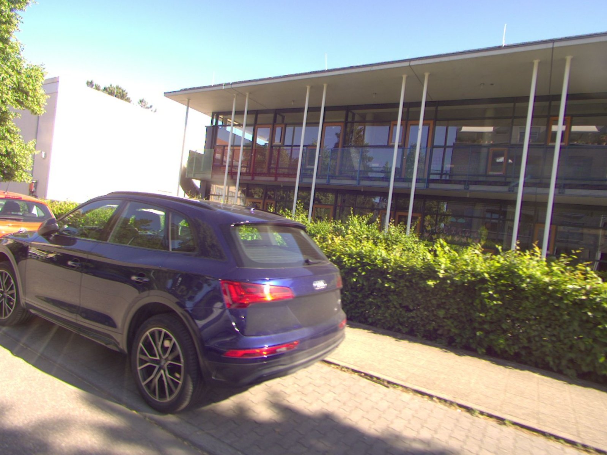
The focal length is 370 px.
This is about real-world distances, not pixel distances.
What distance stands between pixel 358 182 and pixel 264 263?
37.5ft

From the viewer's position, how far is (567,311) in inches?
186

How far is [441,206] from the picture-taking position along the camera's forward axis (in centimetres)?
1585

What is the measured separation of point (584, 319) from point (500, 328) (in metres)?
0.97

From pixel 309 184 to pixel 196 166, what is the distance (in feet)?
20.8

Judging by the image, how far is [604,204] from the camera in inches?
444

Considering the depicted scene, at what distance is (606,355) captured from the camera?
14.4ft

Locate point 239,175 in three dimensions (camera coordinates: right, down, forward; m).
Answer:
(-2.75, -2.16, 16.40)

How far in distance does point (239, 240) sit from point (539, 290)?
4.18 m

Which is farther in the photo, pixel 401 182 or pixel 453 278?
pixel 401 182

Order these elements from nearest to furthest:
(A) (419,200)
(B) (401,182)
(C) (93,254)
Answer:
1. (C) (93,254)
2. (B) (401,182)
3. (A) (419,200)

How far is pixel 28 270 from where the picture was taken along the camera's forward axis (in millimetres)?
4003

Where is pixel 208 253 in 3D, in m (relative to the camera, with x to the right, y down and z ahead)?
(-0.74, 0.20, 2.94)

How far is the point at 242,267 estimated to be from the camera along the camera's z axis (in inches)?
107

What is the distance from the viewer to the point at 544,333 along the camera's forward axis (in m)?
4.82

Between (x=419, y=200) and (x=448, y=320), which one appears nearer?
(x=448, y=320)

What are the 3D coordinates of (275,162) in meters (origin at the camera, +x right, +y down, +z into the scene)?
(-1.21, -2.65, 16.07)

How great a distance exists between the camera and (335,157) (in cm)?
1455

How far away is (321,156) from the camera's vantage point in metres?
14.9

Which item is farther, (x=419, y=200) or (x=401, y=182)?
(x=419, y=200)

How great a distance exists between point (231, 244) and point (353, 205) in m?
14.7

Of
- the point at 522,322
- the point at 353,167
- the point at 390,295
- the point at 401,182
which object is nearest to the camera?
the point at 522,322

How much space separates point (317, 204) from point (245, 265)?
1792 centimetres
